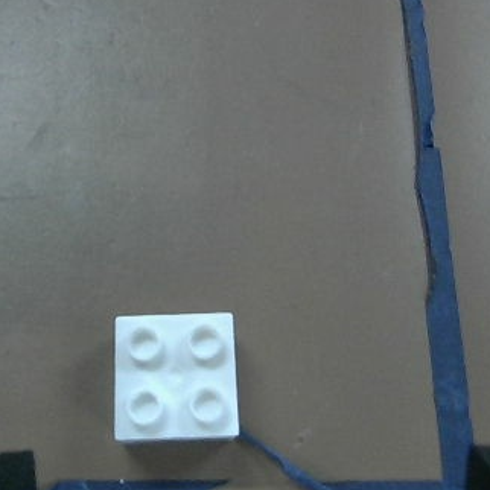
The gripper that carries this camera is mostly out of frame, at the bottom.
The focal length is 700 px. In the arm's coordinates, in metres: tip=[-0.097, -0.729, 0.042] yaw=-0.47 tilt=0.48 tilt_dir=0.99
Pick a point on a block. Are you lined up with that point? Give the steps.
Block: at (172, 359)
Going straight down, the gripper lands at: (233, 475)
Error right in the image ≈ -0.016 m
Error up in the image ≈ 0.028 m
Image right, in the arm's axes = (cos(yaw), sin(yaw)) = (cos(-0.47), sin(-0.47)) = (0.892, -0.453)
Image up, in the arm's axes = (-sin(yaw), cos(yaw)) = (0.453, 0.892)
Move = error right × image right + error up × image up = -0.016 × (0.892, -0.453) + 0.028 × (0.453, 0.892) = (-0.002, 0.032) m
New position = tip + move = (-0.097, -0.729) + (-0.002, 0.032) = (-0.099, -0.697) m
Distance to move = √((-0.002)² + 0.032²) = 0.032 m
Lined up (within 0.02 m)? 0.032 ≥ 0.02, so no
